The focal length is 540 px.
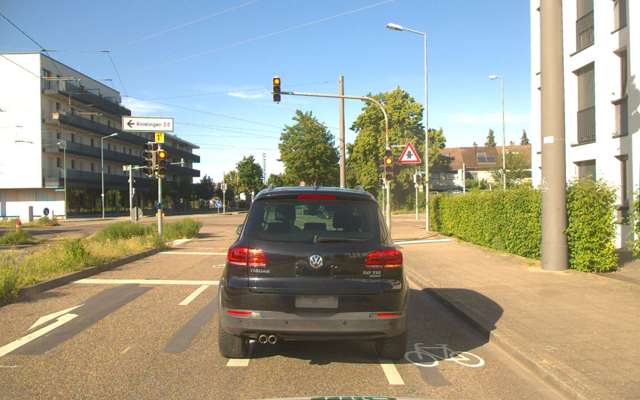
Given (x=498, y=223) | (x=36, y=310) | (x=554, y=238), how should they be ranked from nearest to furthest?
1. (x=36, y=310)
2. (x=554, y=238)
3. (x=498, y=223)

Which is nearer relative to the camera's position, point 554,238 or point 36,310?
point 36,310

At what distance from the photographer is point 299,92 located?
64.1ft

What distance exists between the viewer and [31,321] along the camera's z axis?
671 cm

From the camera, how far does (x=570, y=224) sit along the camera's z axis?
1089 cm

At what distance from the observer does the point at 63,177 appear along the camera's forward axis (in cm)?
5968

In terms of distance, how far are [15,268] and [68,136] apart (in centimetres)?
5603

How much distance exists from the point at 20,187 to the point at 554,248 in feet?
188

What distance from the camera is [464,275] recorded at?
10.4 m

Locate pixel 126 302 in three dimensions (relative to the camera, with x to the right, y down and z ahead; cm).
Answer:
(-295, 149, 797)

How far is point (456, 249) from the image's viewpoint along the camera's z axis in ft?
51.1

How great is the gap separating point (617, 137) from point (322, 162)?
53.4m

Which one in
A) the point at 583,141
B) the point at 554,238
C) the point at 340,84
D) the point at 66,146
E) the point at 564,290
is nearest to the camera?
the point at 564,290

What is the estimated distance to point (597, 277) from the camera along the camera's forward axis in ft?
31.6

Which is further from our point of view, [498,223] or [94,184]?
[94,184]

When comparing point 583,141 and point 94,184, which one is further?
point 94,184

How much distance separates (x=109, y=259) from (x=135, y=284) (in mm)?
2493

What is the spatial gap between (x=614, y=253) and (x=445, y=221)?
353 inches

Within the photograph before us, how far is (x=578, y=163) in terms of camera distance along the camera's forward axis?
1776 centimetres

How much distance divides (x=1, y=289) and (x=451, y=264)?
8.72 meters

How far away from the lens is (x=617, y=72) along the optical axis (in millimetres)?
15413

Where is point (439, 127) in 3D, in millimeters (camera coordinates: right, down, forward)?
(10884, -6278, 51313)

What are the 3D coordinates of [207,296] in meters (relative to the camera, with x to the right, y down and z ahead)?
(-1.89, 1.51, 8.59)
